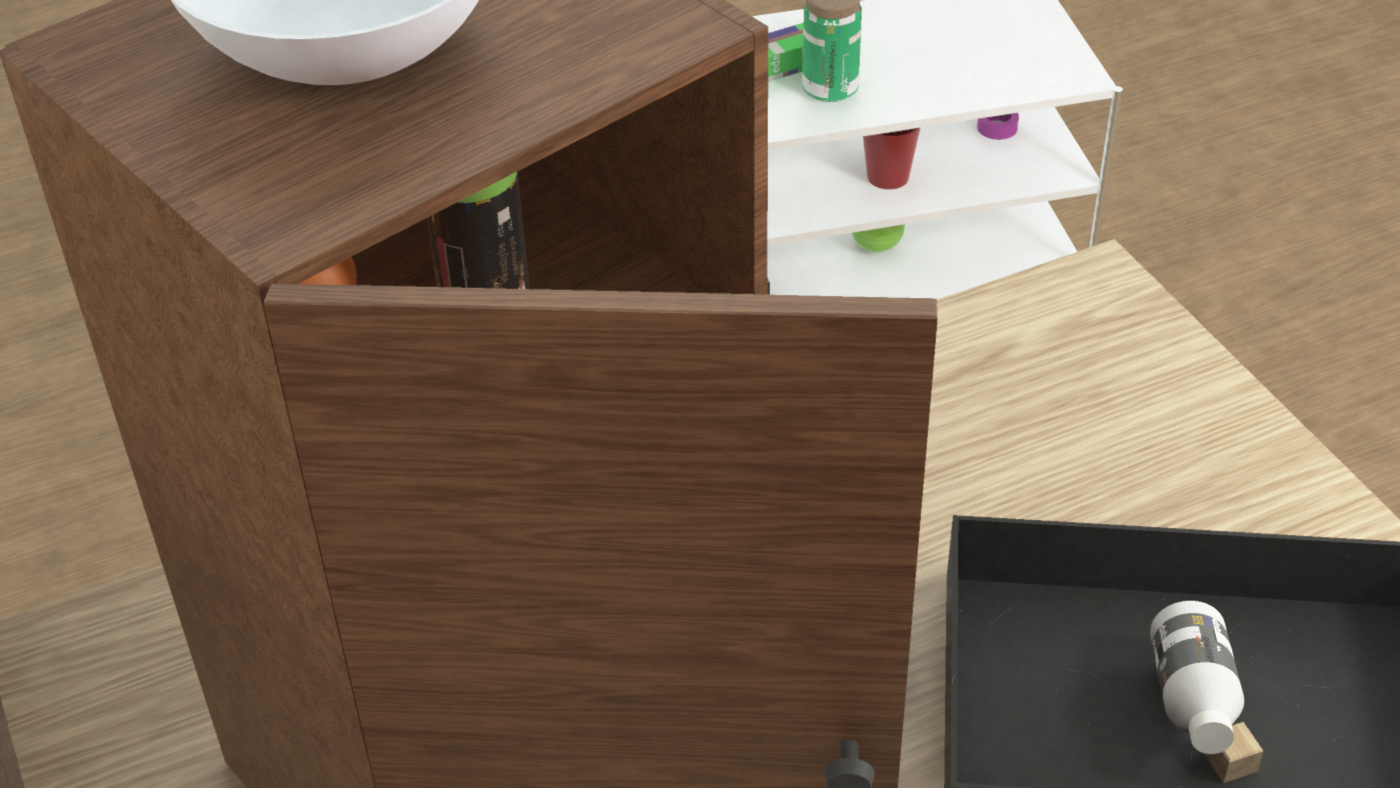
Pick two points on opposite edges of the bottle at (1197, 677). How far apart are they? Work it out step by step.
Real span ~ 5.6 cm
Edge pixels: (1161, 687), (1235, 668)
Span in pixels = sqrt((1235 - 1161)**2 + (687 - 668)**2) = 76 px
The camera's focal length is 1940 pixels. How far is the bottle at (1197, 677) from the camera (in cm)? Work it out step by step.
Distance = focal length * real span / span in pixels = 1940 * 5.6 / 76 = 142.9 cm
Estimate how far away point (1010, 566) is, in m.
1.569
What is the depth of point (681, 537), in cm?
97.4
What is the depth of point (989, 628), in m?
1.549
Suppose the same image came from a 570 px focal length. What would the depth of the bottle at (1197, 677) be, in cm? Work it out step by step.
Distance = focal length * real span / span in pixels = 570 * 5.6 / 76 = 42.0 cm
